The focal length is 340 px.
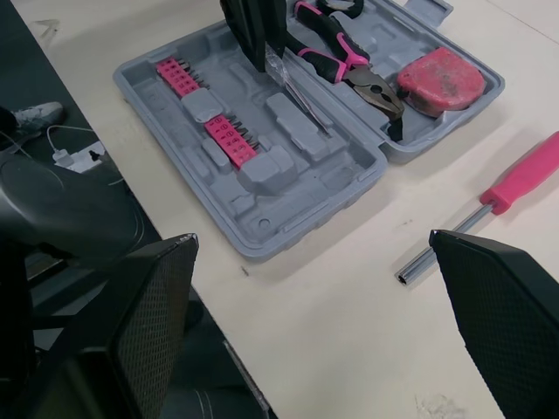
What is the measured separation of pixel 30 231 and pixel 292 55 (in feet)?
0.934

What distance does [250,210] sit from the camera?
0.750 feet

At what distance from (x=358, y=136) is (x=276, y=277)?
114 mm

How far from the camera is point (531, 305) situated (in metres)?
0.062

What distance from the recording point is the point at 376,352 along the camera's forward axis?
7.79 inches

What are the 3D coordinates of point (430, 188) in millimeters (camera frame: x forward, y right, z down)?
(248, 108, -15)

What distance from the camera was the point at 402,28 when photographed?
0.311 meters

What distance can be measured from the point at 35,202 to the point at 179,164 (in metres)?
0.180

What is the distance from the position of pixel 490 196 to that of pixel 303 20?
225 millimetres

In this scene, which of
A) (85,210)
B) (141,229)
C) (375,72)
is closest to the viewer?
(375,72)

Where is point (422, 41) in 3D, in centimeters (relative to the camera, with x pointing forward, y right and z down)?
(30.2, 12.6, -14.7)

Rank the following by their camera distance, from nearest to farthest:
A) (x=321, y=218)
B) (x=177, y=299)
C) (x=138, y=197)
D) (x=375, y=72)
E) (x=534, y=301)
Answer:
(x=534, y=301), (x=177, y=299), (x=321, y=218), (x=138, y=197), (x=375, y=72)

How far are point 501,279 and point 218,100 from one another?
9.31 inches

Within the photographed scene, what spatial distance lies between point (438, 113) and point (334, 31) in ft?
0.381

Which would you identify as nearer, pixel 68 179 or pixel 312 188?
pixel 312 188

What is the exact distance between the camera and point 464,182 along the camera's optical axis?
0.250 metres

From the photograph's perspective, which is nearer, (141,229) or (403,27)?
(403,27)

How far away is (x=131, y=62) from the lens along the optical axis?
279 mm

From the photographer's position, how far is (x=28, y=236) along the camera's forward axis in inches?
12.62

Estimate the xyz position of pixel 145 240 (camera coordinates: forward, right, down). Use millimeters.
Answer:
(432, -168, 40)

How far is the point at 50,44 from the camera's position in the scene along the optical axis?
1.058 ft

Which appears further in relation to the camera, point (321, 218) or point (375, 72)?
point (375, 72)

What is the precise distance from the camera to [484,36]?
32.8 centimetres
